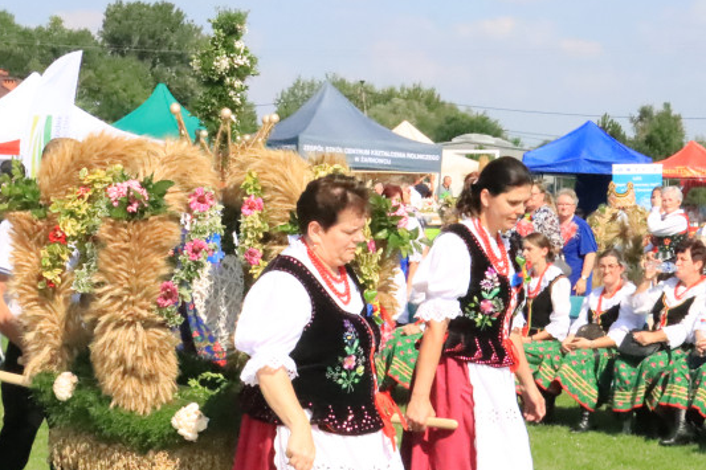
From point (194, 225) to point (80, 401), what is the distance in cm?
90

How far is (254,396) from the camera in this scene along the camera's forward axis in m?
5.25

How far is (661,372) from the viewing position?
36.2 ft

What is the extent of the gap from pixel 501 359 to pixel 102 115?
37.9 m

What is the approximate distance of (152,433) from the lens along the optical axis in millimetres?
5440

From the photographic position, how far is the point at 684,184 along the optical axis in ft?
130

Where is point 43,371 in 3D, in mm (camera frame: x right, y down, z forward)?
(-1384, 609, 5797)

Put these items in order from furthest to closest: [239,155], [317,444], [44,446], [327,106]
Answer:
1. [327,106]
2. [44,446]
3. [239,155]
4. [317,444]

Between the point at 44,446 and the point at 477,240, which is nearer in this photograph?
the point at 477,240

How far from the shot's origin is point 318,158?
590 centimetres

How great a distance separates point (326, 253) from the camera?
5118 mm

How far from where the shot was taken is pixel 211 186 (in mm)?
5755

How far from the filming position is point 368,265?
572cm

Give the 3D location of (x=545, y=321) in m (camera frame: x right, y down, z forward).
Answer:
(1.75, 0.79, 12.25)

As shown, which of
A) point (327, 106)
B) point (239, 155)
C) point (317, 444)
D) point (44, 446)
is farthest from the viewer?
point (327, 106)

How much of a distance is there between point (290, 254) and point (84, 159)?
1217 mm

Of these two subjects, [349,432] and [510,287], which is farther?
[510,287]

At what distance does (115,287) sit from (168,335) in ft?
1.02

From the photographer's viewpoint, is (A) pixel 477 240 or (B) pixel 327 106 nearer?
(A) pixel 477 240

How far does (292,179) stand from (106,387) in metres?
1.20

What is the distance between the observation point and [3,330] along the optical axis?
20.2ft

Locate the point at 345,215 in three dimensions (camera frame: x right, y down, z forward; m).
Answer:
(-0.03, -0.08, 5.08)

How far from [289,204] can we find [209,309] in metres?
0.58
